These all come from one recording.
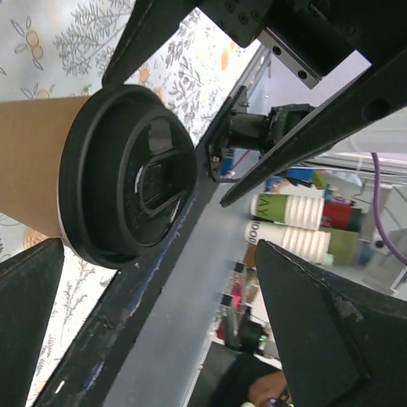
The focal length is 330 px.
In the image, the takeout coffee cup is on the left.
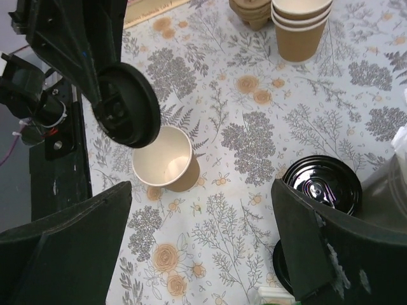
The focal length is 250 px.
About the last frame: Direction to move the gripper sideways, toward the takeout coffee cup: right.
